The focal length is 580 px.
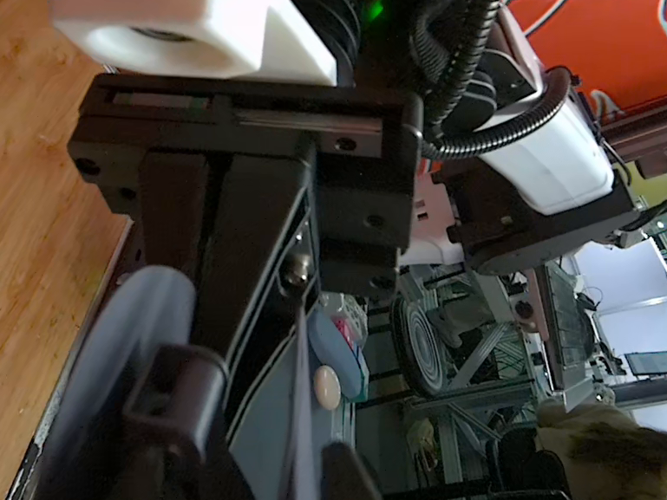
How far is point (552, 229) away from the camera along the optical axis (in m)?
0.420

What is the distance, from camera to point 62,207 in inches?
21.35

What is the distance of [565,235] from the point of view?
421 millimetres

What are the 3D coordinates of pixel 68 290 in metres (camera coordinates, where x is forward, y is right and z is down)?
(0.527, -0.248, 0.035)

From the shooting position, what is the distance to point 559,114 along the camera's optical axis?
0.319 meters

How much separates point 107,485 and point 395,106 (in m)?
0.117

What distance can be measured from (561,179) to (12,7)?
1.728 ft

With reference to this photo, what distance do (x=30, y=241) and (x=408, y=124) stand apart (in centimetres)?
43.9

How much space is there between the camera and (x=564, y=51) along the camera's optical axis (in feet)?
2.377

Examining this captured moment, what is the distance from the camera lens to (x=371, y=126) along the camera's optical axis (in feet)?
0.551

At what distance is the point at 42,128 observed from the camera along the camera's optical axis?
1.767 ft

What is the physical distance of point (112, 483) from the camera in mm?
98

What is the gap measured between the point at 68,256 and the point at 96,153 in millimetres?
416

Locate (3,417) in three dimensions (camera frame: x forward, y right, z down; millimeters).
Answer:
(441, -254, 119)

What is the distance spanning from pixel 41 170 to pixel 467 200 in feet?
1.277

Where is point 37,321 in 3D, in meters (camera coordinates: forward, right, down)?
(0.488, -0.256, 0.057)

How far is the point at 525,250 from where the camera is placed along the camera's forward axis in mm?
439
